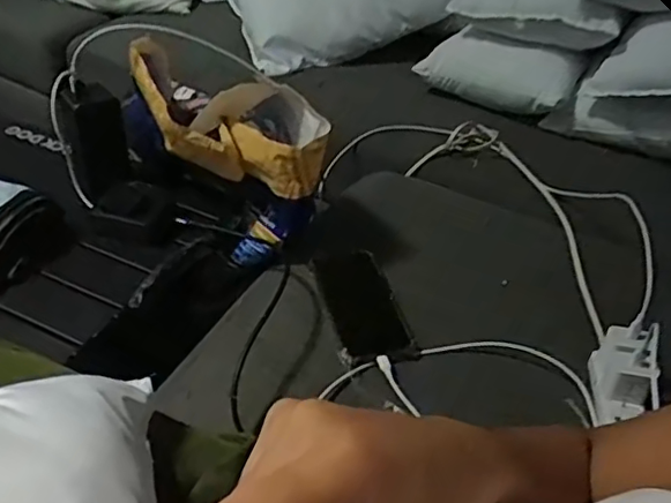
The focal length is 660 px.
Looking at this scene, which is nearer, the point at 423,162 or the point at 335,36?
the point at 423,162

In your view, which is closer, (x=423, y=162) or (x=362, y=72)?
(x=423, y=162)

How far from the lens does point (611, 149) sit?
103.8 centimetres

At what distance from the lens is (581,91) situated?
3.290ft

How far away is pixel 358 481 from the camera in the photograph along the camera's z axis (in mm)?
200

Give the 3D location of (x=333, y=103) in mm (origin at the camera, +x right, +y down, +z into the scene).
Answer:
(-4, -287, 1282)

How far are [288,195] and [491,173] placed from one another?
38.2 centimetres

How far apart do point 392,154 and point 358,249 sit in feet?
0.994

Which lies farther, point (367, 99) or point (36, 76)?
point (36, 76)

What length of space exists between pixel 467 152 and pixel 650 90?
26.7 centimetres

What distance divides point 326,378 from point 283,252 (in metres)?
0.176

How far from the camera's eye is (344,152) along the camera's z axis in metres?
1.045

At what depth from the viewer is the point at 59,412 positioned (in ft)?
1.266

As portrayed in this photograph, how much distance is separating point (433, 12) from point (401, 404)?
1199 millimetres

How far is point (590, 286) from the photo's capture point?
871 mm

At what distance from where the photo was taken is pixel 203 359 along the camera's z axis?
0.677 metres

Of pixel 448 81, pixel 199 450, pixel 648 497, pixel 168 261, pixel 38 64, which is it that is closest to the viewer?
pixel 648 497

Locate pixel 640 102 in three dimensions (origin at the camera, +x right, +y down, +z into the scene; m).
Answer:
(0.430, -0.211, 0.934)

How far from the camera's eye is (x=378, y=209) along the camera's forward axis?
39.30 inches

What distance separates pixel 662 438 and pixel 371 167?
2.537 ft

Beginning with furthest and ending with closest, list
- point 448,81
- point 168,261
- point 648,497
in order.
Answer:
point 448,81 → point 168,261 → point 648,497

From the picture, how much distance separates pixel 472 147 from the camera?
3.371ft

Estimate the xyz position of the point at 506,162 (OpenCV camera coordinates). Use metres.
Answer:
(0.256, -0.134, 0.991)
